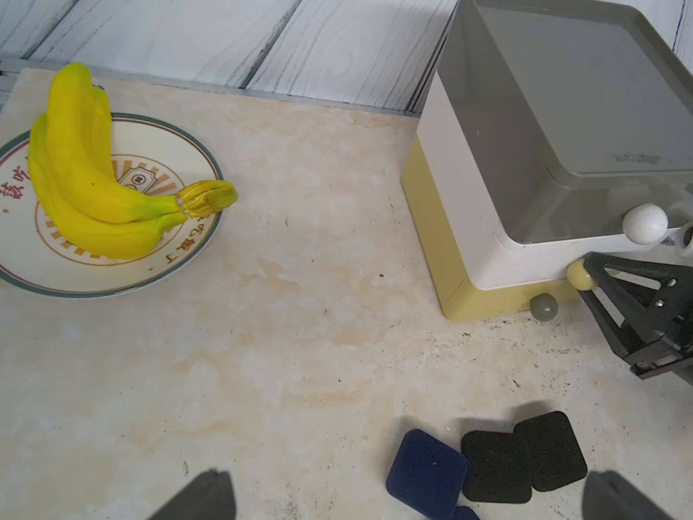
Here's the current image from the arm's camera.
Estimate the sideways and vertical offset of the plate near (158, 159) from the gripper's line of sight.
Left: 0.244 meters / up: 0.001 meters.
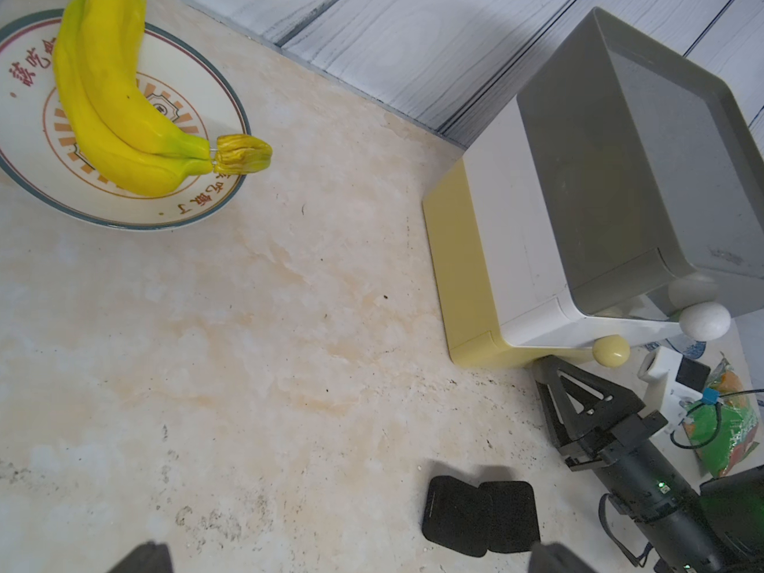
Estimate the sideways and vertical offset of the plate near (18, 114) from the gripper's line of sight.
Left: 0.241 meters / up: 0.093 meters.
